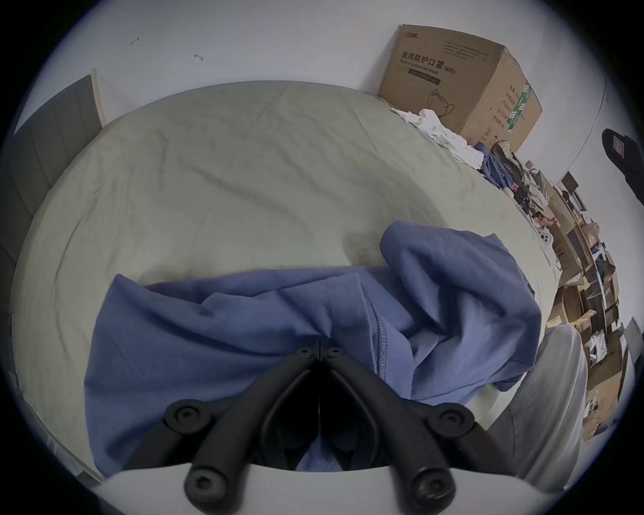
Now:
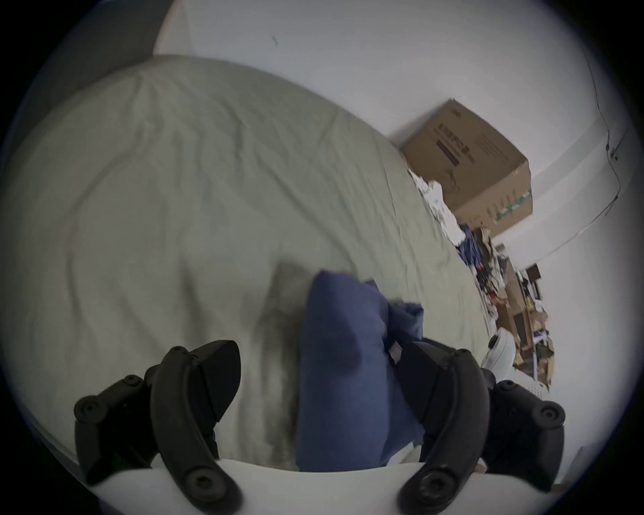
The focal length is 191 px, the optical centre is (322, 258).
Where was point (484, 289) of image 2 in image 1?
[528, 211]
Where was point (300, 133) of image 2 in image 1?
[235, 118]
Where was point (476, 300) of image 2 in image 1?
[525, 225]
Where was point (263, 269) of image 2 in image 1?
[174, 271]
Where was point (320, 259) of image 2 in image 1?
[248, 234]
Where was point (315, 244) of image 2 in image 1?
[241, 218]
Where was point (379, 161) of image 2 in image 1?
[347, 108]
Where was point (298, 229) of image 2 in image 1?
[219, 210]
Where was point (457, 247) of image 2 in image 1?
[479, 171]
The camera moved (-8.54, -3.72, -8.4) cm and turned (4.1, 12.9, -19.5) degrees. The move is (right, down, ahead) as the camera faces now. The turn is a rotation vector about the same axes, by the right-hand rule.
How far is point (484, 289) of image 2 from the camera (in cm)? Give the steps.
Same point in image 1: (528, 211)
Lens distortion: too large to triangulate
Depth ≈ 74.3 cm
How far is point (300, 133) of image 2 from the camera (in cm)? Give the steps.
Same point in image 1: (235, 118)
Lens distortion: too large to triangulate
Depth ≈ 35.5 cm
